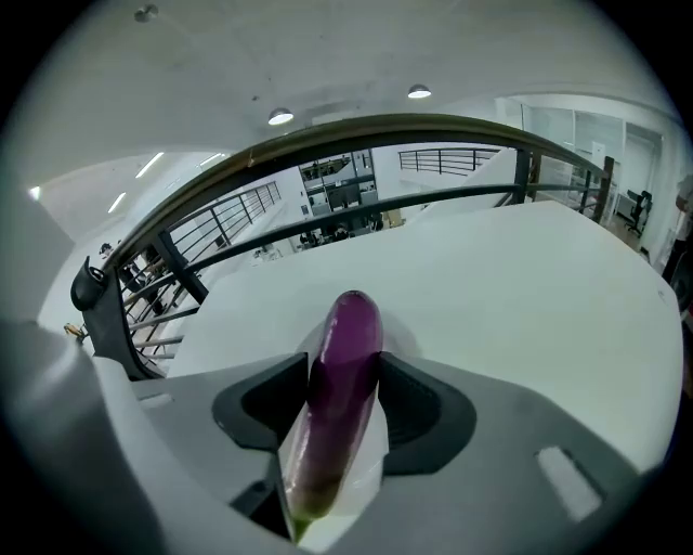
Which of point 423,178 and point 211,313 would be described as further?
point 423,178

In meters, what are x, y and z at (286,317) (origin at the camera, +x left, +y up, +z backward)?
(0.082, -0.057, -0.210)

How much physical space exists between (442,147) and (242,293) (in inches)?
240.97

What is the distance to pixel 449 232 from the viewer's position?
302 mm

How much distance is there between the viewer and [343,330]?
0.11 meters

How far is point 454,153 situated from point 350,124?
5572 mm

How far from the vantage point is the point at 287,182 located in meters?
5.99

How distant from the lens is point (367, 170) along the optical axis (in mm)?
6315

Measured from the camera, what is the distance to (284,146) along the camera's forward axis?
31.3 cm

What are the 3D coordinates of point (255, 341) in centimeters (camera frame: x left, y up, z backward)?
(11.7, -8.5, -18.4)

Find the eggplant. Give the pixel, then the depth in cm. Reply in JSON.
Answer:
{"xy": [345, 357], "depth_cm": 9.7}

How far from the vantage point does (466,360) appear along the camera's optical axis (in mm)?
119

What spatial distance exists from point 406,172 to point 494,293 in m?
7.67

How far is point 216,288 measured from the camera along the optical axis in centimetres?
33.0

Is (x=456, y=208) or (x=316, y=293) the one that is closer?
(x=316, y=293)

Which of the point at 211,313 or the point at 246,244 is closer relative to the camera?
the point at 211,313

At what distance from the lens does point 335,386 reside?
8.8 centimetres

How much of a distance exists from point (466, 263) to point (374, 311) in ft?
0.65
